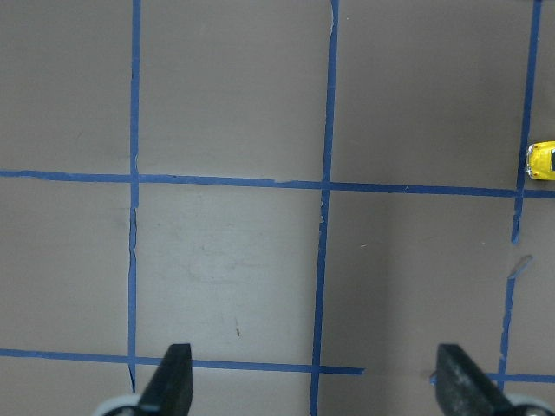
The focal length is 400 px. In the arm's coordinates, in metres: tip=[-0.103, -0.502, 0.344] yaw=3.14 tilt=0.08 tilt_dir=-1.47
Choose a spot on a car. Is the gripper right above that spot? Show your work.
Car: at (540, 155)
Spot straight below the gripper: (294, 244)
Gap right in the picture ~ 0.292 m
Gap up in the picture ~ 0.102 m
Picture right, in the arm's axes = (cos(yaw), sin(yaw)) = (cos(3.14), sin(3.14)) = (-1.000, 0.002)
Picture up, in the arm's axes = (-sin(yaw), cos(yaw)) = (-0.002, -1.000)
Move = gap right * picture right + gap up * picture up = 0.292 * (-1.000, 0.002) + 0.102 * (-0.002, -1.000) = (-0.292, -0.101) m
Goal = tip + move = (-0.103, -0.502) + (-0.292, -0.101) = (-0.395, -0.603) m
Length of the move = sqrt((-0.292)**2 + (-0.101)**2) = 0.309 m
Lined up (within 0.02 m)? 0.309 >= 0.02, so no
